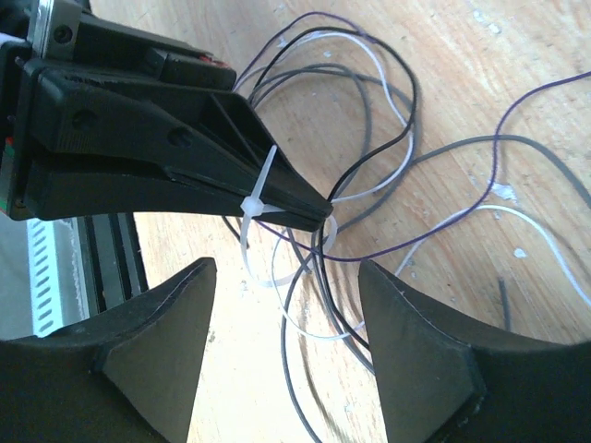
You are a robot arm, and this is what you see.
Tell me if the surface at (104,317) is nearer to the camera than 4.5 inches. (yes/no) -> yes
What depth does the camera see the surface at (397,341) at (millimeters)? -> about 100 millimeters
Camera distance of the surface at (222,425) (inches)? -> about 9.0 inches
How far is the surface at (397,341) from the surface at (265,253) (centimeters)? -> about 15.6 centimeters
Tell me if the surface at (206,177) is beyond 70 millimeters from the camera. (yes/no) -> yes
